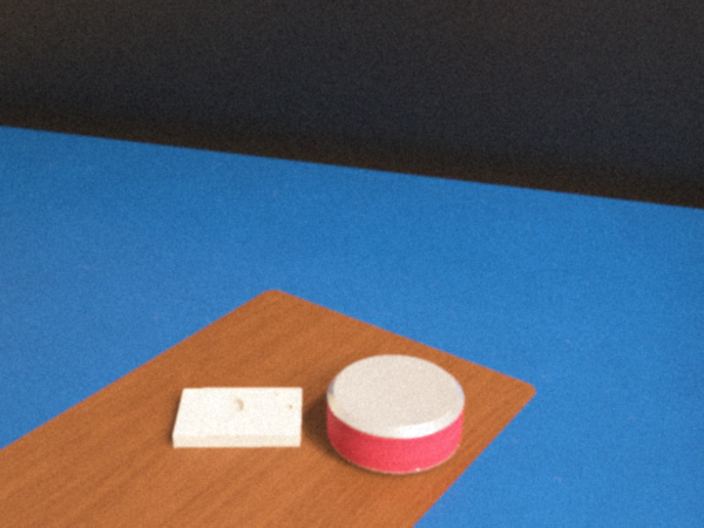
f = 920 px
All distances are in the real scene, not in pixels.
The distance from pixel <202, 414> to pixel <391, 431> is 12.8 cm.
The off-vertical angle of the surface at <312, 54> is 0 deg.
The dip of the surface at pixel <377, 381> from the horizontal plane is 0 deg.
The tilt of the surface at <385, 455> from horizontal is 90 deg.
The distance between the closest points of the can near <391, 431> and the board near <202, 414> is 1.7 cm.
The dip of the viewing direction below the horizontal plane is 27 deg.
